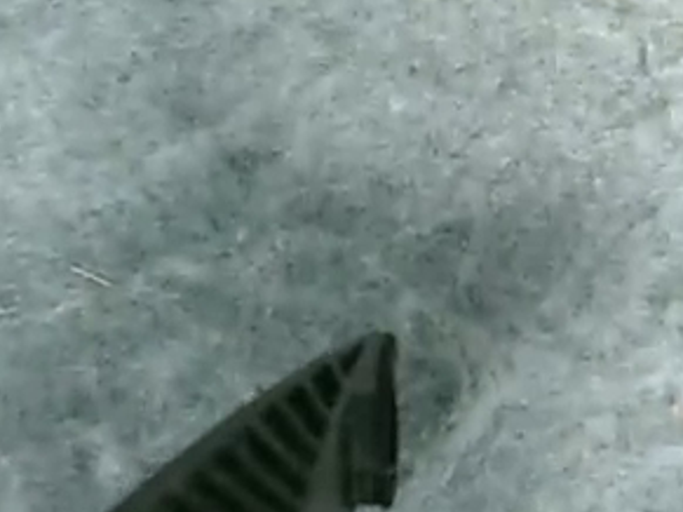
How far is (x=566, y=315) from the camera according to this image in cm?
19.1

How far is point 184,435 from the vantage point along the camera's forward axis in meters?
0.188

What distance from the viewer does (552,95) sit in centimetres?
20.7

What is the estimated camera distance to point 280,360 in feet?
0.628

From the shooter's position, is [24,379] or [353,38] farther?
[353,38]

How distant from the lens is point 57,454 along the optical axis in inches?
7.41

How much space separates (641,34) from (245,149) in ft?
0.277

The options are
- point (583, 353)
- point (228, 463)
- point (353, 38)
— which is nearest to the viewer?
point (228, 463)

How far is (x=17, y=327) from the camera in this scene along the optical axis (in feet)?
0.645

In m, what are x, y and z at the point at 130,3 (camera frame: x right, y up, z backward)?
(-0.043, 0.052, -0.220)

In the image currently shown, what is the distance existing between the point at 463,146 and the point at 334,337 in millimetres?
45

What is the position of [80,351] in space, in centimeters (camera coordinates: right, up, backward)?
(-4.5, -1.6, -19.4)

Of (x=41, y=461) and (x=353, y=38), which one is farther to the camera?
(x=353, y=38)

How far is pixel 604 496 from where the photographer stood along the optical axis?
0.588ft

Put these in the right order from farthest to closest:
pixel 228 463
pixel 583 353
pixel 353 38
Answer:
pixel 353 38
pixel 583 353
pixel 228 463

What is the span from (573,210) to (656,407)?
0.040 m

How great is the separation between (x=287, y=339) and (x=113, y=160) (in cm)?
4.9

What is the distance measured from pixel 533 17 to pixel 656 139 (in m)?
0.037

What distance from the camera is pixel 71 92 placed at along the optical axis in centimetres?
21.3

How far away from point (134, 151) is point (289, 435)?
0.109 m

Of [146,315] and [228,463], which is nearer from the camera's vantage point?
[228,463]

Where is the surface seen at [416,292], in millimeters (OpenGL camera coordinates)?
(14, -7, -194)

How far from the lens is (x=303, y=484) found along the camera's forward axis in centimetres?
10.6
